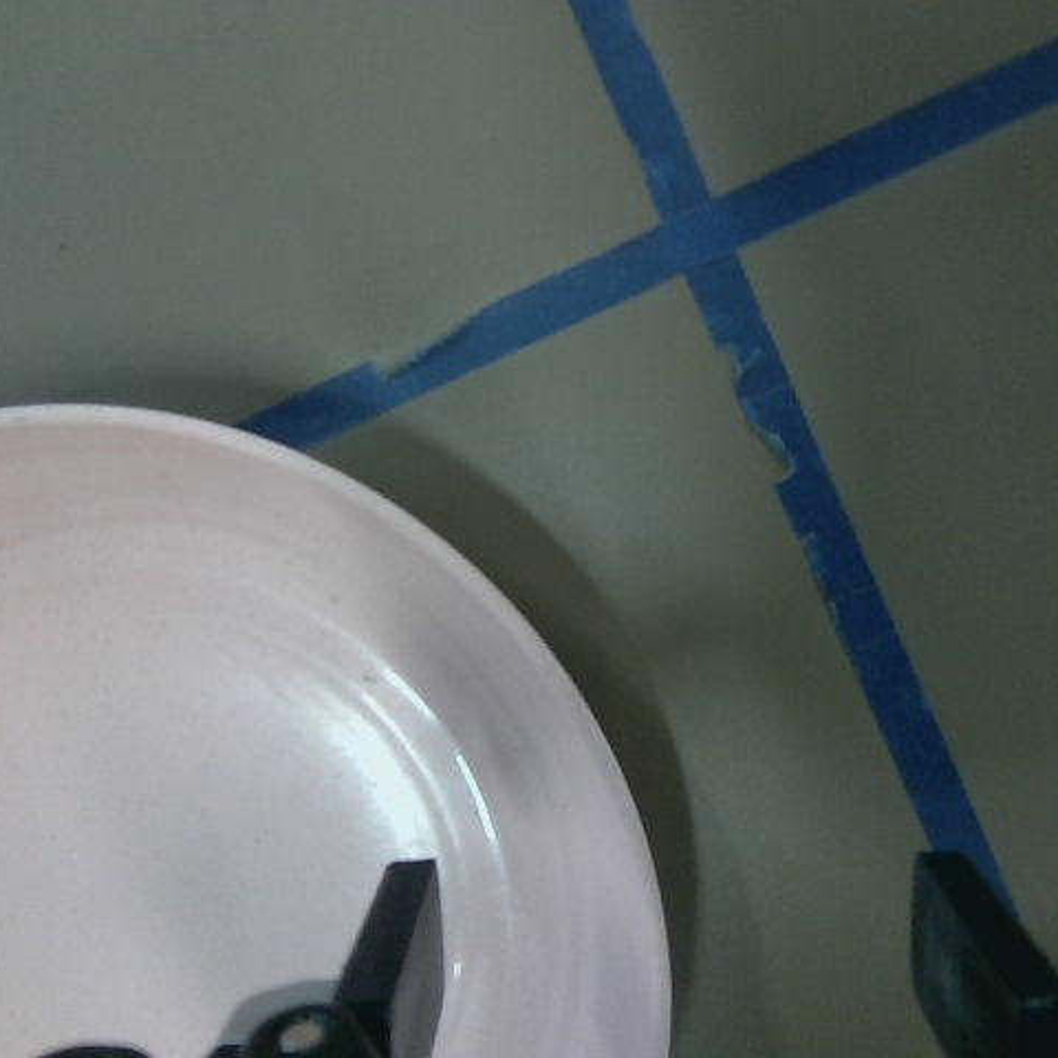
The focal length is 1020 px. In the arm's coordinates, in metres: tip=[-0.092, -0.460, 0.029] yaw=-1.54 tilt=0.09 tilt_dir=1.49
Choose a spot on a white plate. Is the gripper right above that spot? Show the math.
White plate: pixel (199, 684)
Spot straight below the gripper: (676, 823)
Error right in the picture ≈ -0.090 m
Error up in the picture ≈ 0.027 m
Picture right, in the arm's axes = (cos(yaw), sin(yaw)) = (cos(-1.54), sin(-1.54)) = (0.031, -1.000)
Picture up, in the arm's axes = (-sin(yaw), cos(yaw)) = (1.000, 0.031)
Move = error right × picture right + error up × picture up = -0.090 × (0.031, -1.000) + 0.027 × (1.000, 0.031) = (0.024, 0.091) m
Target = tip + move = (-0.092, -0.460) + (0.024, 0.091) = (-0.068, -0.369) m
Length of the move = √(0.024² + 0.091²) = 0.094 m
Lined up (within 0.02 m)? 0.094 ≥ 0.02, so no
